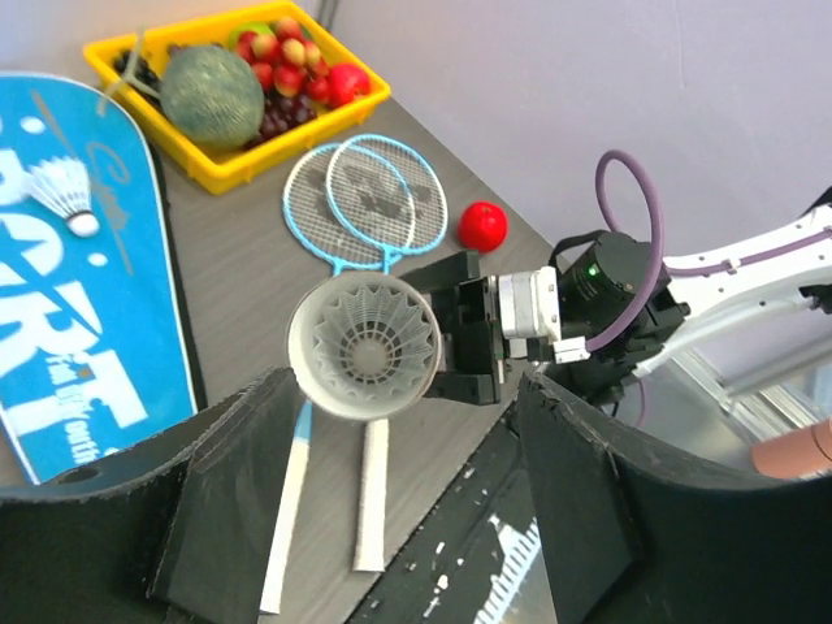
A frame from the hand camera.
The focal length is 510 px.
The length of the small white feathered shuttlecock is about 7.0 centimeters.
